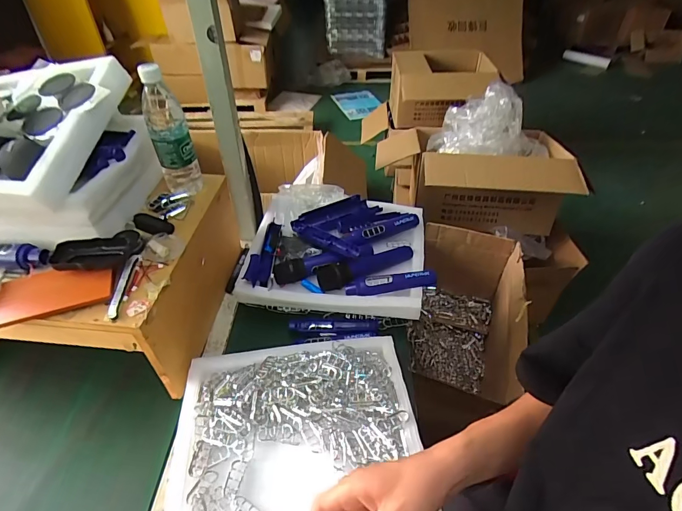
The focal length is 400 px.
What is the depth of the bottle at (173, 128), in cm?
68.6
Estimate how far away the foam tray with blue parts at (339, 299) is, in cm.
83.7
